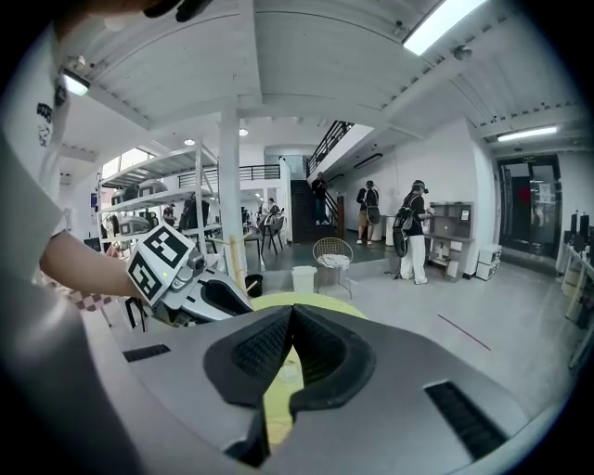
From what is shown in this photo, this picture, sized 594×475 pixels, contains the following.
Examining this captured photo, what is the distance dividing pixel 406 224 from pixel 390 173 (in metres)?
1.954

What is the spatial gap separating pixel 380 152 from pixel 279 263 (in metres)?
3.797

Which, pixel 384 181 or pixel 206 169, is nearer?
pixel 206 169

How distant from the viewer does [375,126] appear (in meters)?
1.996

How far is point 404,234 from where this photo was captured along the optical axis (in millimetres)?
1850

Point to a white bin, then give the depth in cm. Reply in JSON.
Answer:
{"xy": [303, 279], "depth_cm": 185.0}

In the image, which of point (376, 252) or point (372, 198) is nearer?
point (376, 252)

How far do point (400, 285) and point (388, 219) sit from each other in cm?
189.1

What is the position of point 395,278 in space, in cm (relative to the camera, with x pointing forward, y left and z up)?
(195.7, -160.2, -70.1)

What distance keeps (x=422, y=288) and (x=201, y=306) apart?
2.459 meters

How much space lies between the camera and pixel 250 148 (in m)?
4.225

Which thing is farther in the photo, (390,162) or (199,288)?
(390,162)

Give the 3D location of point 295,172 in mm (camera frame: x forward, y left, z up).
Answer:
(4491, 59, 2155)

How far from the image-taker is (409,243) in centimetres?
185.6

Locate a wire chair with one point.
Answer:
[334,252]

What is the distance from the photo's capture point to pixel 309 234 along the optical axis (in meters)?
4.051

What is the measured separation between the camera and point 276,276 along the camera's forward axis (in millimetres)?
2066

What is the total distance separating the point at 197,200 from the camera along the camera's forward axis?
1094 mm

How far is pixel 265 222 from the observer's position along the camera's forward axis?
3.036 m
